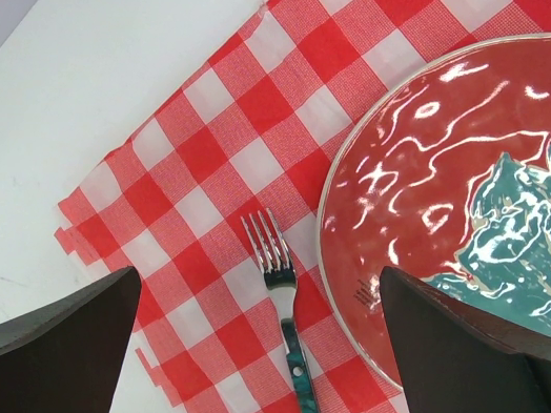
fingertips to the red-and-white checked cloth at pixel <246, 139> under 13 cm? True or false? False.
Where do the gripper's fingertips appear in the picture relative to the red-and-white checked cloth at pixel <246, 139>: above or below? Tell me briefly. In the picture, the gripper's fingertips are below the red-and-white checked cloth at pixel <246, 139>.
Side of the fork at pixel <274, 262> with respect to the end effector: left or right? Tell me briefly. Looks like right.
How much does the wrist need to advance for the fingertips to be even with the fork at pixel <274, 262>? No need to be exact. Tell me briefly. 8 cm from the fingertips.
